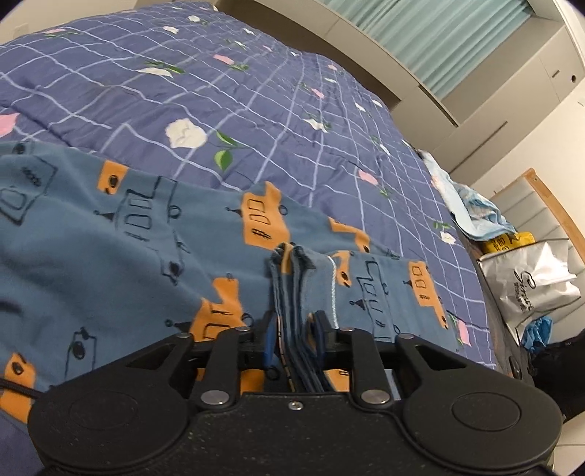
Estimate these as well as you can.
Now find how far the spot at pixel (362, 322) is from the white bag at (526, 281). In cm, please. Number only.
78.4
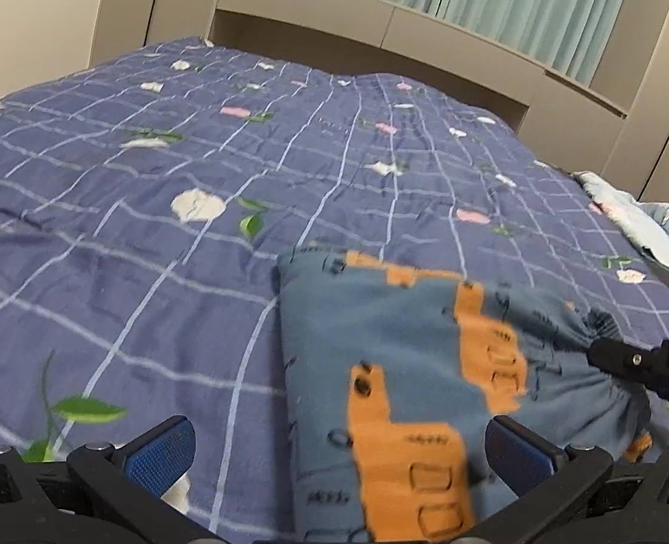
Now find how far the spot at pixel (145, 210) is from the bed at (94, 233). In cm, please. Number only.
4.7
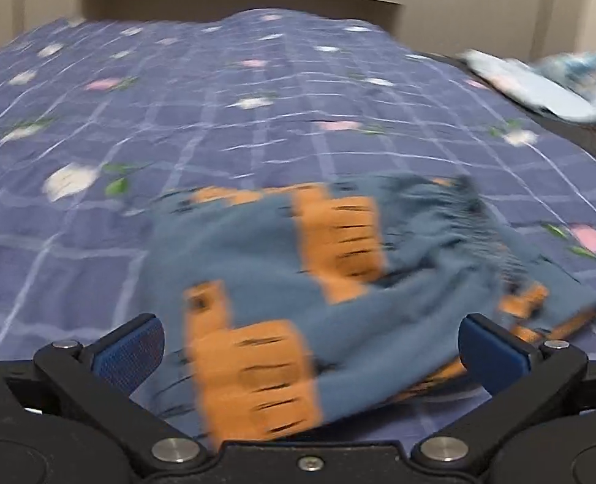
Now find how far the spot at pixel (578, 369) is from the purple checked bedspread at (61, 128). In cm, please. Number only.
48.7
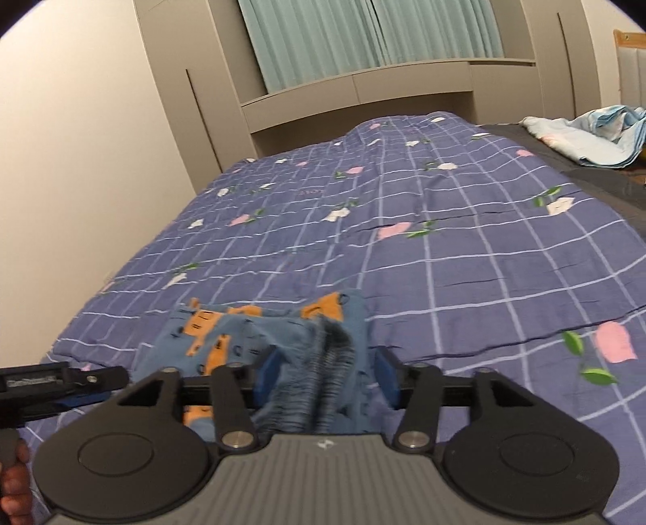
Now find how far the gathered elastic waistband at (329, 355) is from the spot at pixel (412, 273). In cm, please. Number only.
13.4
